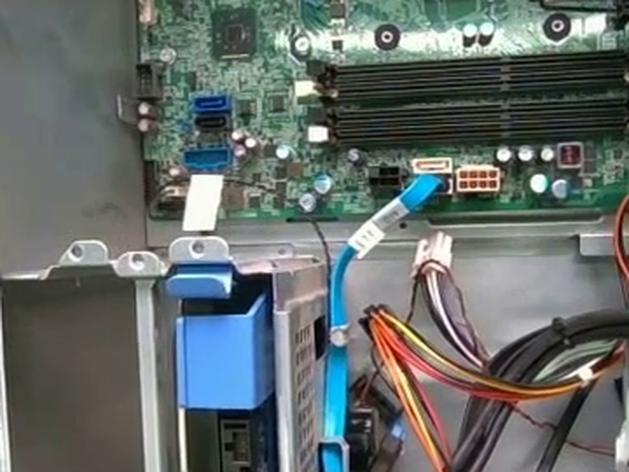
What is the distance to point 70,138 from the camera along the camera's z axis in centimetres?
28.5

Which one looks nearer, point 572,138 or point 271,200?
point 572,138

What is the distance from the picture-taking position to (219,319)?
7.50 inches

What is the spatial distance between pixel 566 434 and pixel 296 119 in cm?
19.6

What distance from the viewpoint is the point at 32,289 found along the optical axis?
9.78 inches

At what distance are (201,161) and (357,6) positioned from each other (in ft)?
0.335

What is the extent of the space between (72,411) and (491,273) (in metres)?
0.195

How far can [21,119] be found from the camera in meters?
0.255

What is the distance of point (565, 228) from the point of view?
31.8cm

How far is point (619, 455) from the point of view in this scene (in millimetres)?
264

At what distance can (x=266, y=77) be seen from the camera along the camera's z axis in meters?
0.334

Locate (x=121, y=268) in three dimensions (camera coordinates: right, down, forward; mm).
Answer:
(-54, 9, 195)

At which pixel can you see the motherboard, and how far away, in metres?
(437, 25), 0.319 metres

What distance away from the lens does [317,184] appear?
32.1 centimetres

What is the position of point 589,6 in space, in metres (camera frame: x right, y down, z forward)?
(0.121, -0.100, 0.307)

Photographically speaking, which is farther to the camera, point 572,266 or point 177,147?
point 177,147

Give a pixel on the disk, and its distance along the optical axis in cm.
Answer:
(231, 464), 19.4 cm

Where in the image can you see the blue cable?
(336, 380)

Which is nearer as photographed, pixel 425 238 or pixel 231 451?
pixel 231 451

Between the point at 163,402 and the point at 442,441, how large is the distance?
13.2 cm
